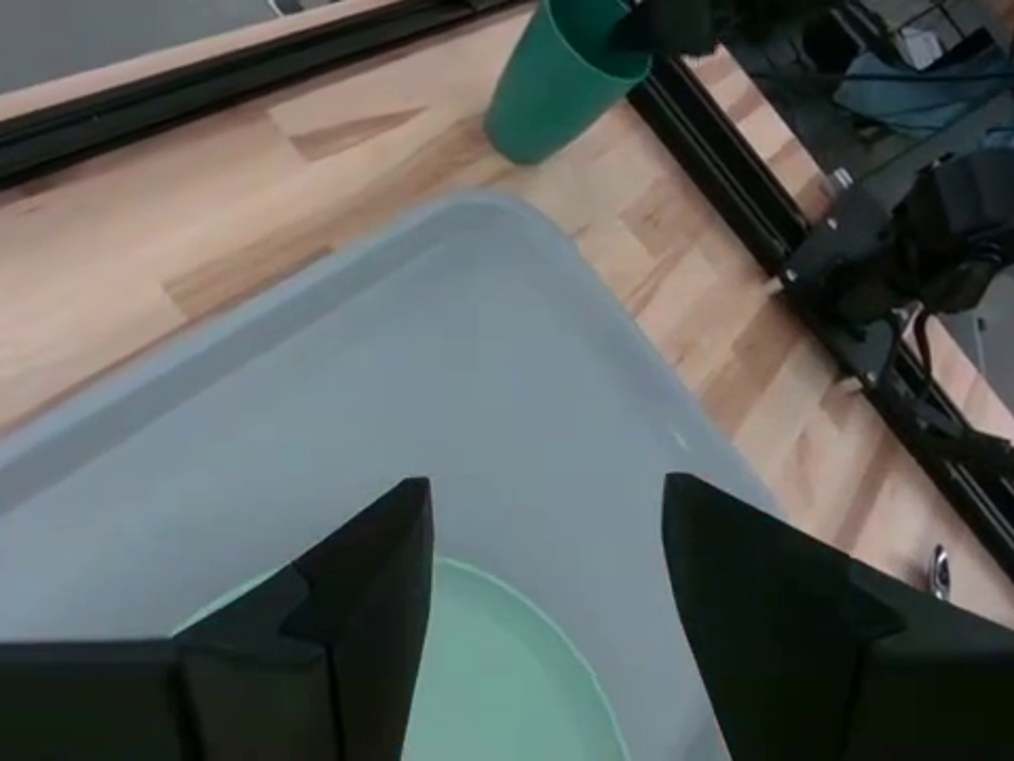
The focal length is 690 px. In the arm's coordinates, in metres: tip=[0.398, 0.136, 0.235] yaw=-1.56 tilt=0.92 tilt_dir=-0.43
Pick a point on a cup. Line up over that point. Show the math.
Cup: at (569, 75)
Where the gripper would land: (241, 640)
Offset right in the picture ≈ 0.123 m
Offset up in the picture ≈ 0.317 m
Picture right, in the arm's axes = (cos(yaw), sin(yaw)) = (cos(-1.56), sin(-1.56)) = (0.011, -1.000)
Picture up, in the arm's axes = (-sin(yaw), cos(yaw)) = (1.000, 0.011)
Move = offset right * picture right + offset up * picture up = 0.123 * (0.011, -1.000) + 0.317 * (1.000, 0.011) = (0.318, -0.120) m
New position = tip + move = (0.398, 0.136) + (0.318, -0.120) = (0.716, 0.016) m
Length of the move = sqrt(0.318^2 + (-0.120)^2) = 0.340 m
Lined up before the move (within 0.02 m)? 0.340 >= 0.02, so no
